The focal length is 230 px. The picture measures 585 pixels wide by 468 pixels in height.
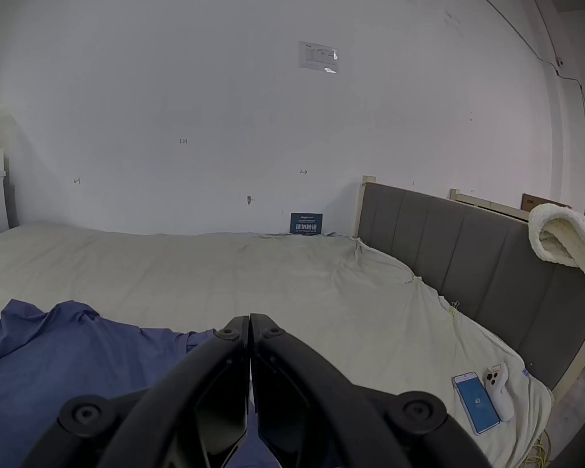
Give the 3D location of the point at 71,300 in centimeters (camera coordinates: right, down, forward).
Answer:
(-50.3, 17.3, 36.1)

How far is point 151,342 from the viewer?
1.227ft

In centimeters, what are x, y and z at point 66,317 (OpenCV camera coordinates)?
(-49.5, 20.7, 33.3)

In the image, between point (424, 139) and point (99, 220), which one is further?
point (424, 139)

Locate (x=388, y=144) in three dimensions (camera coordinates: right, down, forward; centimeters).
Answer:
(58.1, -50.3, 124.3)

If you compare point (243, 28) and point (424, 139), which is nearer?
point (243, 28)

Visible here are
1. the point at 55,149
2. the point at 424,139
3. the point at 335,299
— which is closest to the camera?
the point at 335,299

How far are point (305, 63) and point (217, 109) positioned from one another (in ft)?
1.714

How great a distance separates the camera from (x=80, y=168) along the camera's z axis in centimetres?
85.5

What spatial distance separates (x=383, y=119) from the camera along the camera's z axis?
3.900ft

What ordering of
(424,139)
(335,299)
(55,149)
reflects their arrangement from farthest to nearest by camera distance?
(424,139)
(55,149)
(335,299)

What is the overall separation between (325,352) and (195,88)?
1.179 metres

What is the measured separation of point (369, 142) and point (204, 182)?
923 mm

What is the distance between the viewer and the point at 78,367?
257 mm

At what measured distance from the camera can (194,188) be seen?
1.060 m

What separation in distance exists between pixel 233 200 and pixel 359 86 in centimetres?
94.5

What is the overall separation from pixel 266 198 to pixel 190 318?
78.4cm

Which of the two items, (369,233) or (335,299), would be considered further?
(369,233)

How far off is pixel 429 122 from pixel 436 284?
115.5cm

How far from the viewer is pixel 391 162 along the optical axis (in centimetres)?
127.8

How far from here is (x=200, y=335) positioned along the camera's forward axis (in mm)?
420

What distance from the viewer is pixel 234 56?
903mm

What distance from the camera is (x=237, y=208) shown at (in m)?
1.146
